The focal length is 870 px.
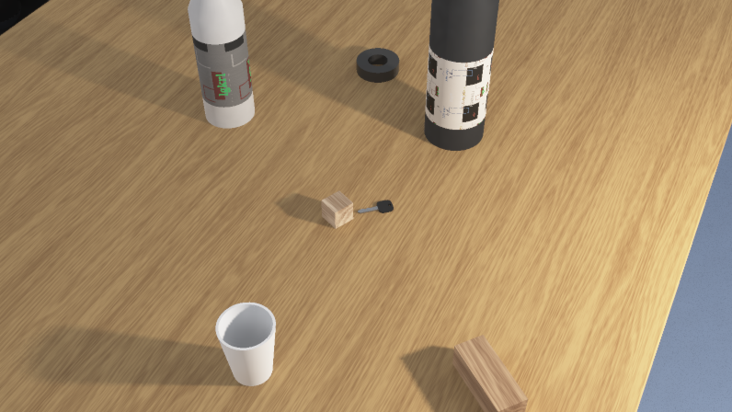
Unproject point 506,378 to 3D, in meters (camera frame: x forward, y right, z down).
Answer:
(0.952, 0.153, 0.188)

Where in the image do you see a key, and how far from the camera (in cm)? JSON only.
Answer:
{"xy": [379, 207], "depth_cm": 118.5}

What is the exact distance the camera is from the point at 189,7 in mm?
1194

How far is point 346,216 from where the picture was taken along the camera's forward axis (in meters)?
1.16

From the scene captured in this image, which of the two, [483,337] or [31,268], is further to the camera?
[31,268]

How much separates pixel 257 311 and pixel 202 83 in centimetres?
43.9

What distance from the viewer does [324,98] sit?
1362 mm

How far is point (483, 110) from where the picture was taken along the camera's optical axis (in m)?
1.25

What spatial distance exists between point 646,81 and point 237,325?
31.15 inches

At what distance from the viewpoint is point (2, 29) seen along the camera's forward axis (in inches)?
100.36

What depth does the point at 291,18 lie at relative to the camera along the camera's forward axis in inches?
60.05

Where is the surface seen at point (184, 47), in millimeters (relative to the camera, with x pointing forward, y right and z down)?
(1465, -306, -268)

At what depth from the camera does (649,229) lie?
1.16 metres

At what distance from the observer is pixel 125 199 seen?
120.3 centimetres

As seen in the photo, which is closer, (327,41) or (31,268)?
(31,268)

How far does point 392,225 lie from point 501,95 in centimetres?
33.5

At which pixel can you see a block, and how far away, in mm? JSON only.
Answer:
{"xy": [337, 210], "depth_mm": 1143}

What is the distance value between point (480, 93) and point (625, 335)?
1.265ft

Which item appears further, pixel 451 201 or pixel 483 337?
pixel 451 201
